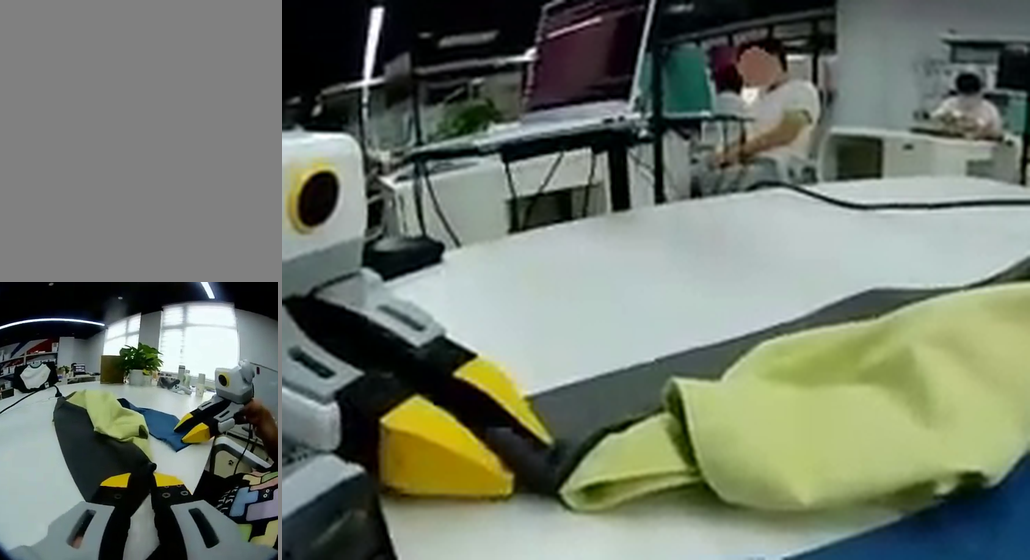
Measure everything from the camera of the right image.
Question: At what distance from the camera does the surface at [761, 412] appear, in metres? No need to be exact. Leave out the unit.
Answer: 0.17

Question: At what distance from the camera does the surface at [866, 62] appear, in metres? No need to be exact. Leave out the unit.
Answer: 5.97

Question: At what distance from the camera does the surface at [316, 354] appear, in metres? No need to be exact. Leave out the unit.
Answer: 0.19

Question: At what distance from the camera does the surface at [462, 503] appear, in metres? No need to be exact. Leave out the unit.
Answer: 0.18

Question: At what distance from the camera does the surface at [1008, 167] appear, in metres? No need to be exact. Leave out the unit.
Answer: 3.57

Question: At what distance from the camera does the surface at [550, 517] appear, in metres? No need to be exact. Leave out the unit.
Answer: 0.17

